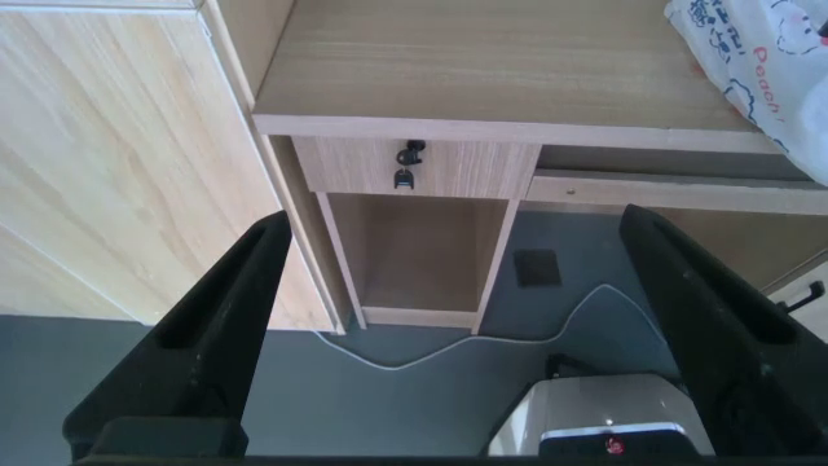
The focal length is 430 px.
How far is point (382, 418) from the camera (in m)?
0.893
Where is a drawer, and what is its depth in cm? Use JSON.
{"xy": [484, 170], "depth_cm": 49.2}
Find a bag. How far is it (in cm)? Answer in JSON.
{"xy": [757, 44], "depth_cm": 36.9}
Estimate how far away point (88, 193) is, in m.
0.553
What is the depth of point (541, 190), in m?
0.519
